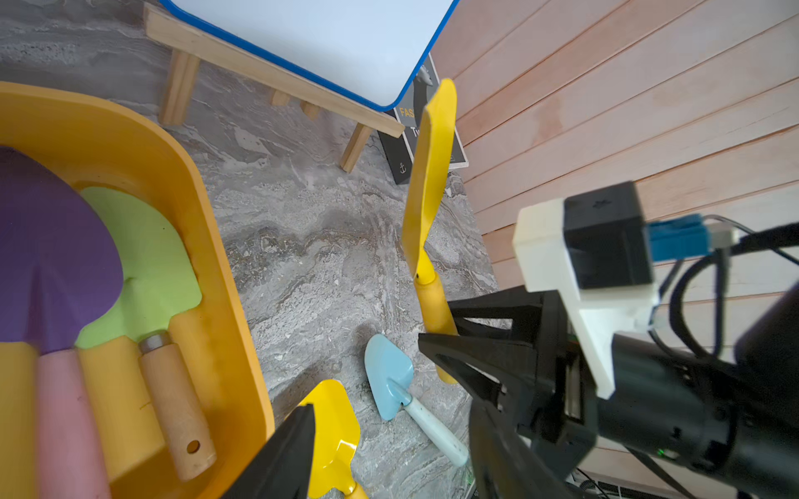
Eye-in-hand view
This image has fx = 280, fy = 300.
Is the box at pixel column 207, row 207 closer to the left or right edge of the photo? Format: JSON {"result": "left"}
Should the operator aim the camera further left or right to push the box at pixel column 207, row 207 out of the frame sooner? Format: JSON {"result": "right"}
